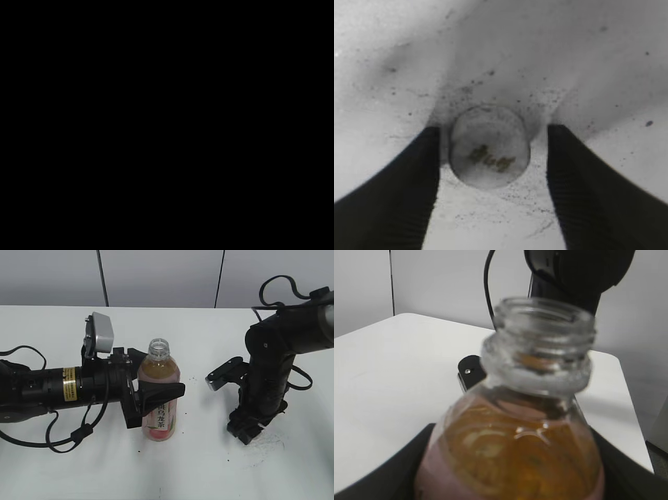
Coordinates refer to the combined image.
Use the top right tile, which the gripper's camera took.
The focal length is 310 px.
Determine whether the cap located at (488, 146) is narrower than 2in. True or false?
True.
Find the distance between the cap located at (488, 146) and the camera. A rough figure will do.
4in.
